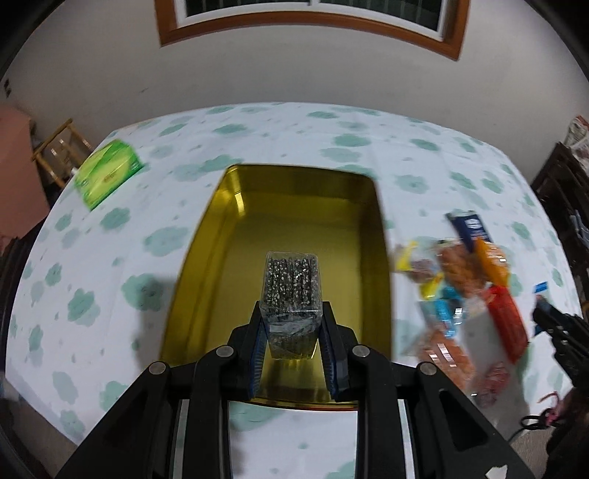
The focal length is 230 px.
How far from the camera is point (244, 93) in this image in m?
0.935

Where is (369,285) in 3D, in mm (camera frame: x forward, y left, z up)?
(221, -78, -35)

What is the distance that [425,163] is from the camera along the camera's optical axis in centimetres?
34.8

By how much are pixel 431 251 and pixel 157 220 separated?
361 mm

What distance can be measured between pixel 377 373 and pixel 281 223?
21.6 cm

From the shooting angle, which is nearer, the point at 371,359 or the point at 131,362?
the point at 371,359

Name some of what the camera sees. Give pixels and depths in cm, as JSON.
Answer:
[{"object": "sesame pack", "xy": [292, 294], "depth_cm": 9.9}, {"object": "tin", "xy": [220, 235], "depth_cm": 24.8}]

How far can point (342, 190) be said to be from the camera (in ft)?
0.835

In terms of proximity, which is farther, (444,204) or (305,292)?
(444,204)

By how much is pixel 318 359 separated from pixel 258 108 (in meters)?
0.513

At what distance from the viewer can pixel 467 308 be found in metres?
0.203

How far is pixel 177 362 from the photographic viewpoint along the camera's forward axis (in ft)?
0.491

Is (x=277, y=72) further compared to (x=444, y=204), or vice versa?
(x=277, y=72)

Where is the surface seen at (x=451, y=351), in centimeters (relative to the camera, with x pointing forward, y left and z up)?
(16.7, -15.5, -9.9)

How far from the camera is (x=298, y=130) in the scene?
38.4 cm

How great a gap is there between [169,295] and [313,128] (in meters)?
0.376

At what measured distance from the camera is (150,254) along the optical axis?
240 mm

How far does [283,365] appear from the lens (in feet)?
0.599
